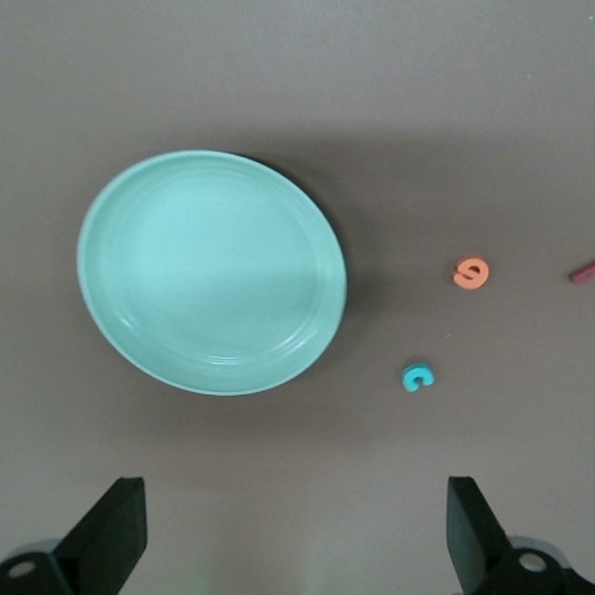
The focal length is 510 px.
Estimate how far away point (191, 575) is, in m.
0.557
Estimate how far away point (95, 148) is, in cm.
36.7
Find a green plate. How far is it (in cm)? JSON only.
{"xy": [213, 272], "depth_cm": 40.1}
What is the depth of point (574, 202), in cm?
37.8
